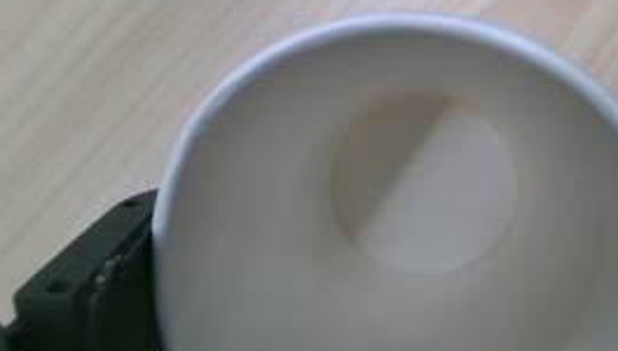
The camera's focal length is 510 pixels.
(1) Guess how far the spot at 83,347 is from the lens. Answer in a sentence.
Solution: The camera's distance to the spot at 83,347 comes out to 6.3cm.
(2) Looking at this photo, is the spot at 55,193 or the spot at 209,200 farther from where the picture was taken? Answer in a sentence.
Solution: Of the two, the spot at 55,193 and the spot at 209,200, the farther is the spot at 55,193.
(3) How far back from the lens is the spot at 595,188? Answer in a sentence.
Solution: Looking through the camera, the spot at 595,188 is about 7.4cm away.
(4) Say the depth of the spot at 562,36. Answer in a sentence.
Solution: The spot at 562,36 sits 16.1cm from the camera.
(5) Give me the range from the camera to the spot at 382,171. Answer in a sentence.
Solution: From the lens, the spot at 382,171 is about 12.8cm away.
